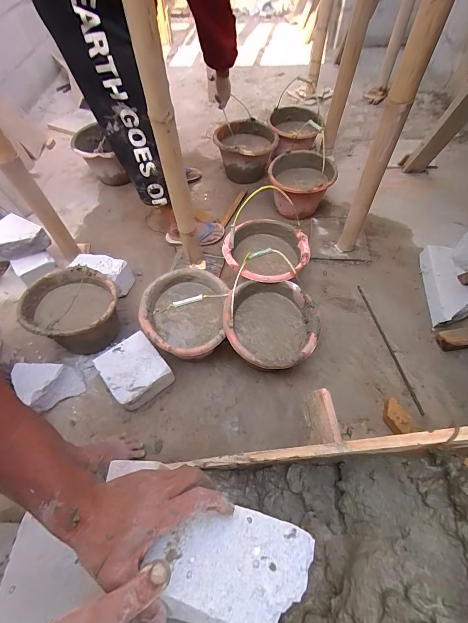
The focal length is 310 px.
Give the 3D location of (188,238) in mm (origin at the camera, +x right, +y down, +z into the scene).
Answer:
(-172, -274, 1178)

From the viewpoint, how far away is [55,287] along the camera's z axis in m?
1.079

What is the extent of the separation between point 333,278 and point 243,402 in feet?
2.071

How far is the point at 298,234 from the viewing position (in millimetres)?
1137

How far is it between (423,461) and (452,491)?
1.99 inches

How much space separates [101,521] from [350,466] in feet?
1.018

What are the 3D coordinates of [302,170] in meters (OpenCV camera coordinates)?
(0.321, -0.663, 1.470)

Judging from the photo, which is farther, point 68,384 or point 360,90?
point 360,90

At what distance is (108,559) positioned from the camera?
301mm

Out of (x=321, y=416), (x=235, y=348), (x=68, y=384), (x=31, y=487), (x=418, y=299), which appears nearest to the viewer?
(x=31, y=487)

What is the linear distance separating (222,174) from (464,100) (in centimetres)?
108.1

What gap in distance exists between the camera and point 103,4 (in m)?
0.845

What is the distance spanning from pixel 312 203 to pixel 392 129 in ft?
1.504

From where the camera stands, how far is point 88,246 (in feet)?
4.683

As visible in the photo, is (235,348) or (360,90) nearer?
(235,348)

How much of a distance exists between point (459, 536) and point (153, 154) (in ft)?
4.073

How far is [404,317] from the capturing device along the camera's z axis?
118.2 cm

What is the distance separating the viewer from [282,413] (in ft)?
3.259

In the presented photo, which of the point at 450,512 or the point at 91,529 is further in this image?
the point at 450,512

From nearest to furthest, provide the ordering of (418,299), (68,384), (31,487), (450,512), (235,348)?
(31,487) < (450,512) < (235,348) < (68,384) < (418,299)

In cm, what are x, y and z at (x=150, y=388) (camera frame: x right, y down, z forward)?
(-25.1, 23.0, 93.7)

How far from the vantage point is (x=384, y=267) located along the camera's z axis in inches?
51.97

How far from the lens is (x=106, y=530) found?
30.9cm
